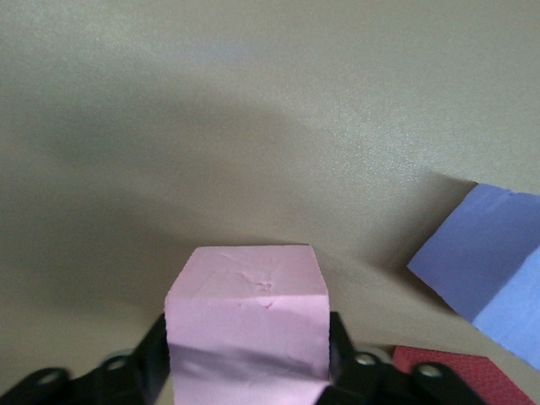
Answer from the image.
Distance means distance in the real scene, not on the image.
Q1. I'm wondering how far point (364, 369) is from point (367, 128). A rough figure will do.
A1. Roughly 11 centimetres.

Q2. depth from camera for point (364, 369)
A rough figure will do.
A2. Roughly 11 centimetres.

Q3. Between point (245, 373) and point (510, 143), what's the distance? A rough figure will do.
A3. Roughly 17 centimetres.

Q4. What depth does the camera see point (280, 275) at? A rough figure will do.
A4. Roughly 14 centimetres.

Q5. Which sits further from the lens, point (245, 373) or point (367, 128)?
A5. Point (367, 128).

Q6. Between point (401, 104) and point (272, 155), what's the distance? A rough figure will do.
A6. Roughly 7 centimetres.

Q7. Compute the depth of point (510, 143) in camera coordinates. A rough figure will do.
A7. Roughly 17 centimetres.

